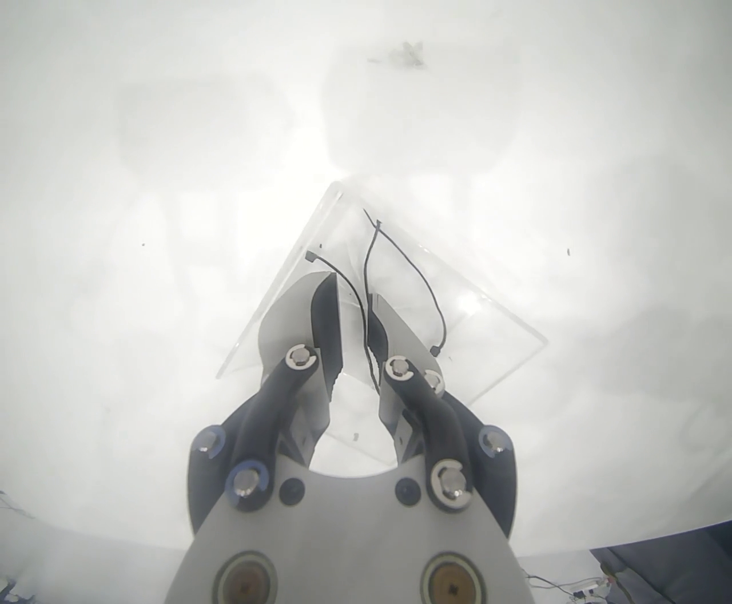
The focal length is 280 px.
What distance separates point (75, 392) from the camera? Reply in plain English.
About 18.9 centimetres from the camera.
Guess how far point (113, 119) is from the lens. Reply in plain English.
The camera is 10.9 centimetres from point (113, 119).
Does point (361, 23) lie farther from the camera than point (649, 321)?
No.
